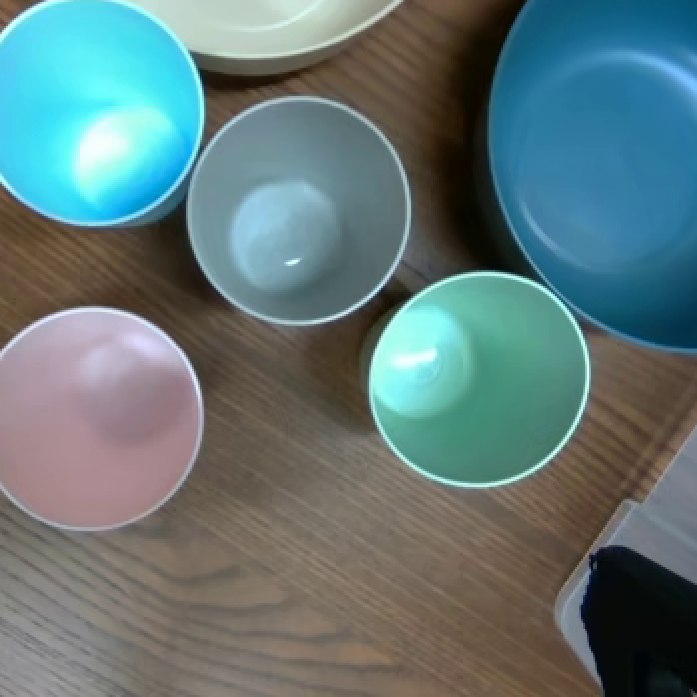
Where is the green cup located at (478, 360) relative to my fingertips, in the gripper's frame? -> 9.5 cm right, then 7.0 cm down, then 19.8 cm forward
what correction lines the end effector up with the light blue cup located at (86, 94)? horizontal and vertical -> 8.0 cm left, then 4.5 cm up
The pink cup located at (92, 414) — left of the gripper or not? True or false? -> true
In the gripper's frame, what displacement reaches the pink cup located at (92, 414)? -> 8.3 cm left, then 8.7 cm down, then 17.8 cm forward
